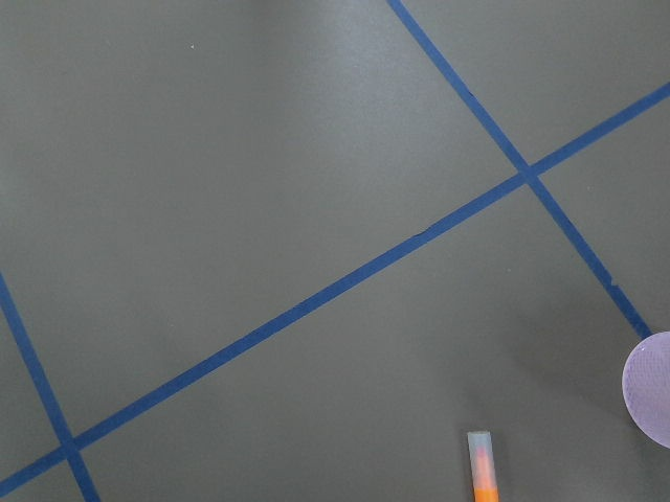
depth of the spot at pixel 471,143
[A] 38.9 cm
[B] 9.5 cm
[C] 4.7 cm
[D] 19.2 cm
A
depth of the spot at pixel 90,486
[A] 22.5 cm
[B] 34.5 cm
B
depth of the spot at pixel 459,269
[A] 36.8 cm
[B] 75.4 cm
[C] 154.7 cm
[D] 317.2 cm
A
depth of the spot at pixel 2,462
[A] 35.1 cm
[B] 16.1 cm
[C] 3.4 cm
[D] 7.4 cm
A
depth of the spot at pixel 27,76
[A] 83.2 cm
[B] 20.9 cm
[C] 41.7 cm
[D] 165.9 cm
C
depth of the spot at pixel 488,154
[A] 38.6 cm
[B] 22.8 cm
A
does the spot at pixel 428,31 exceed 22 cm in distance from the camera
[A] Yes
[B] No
A
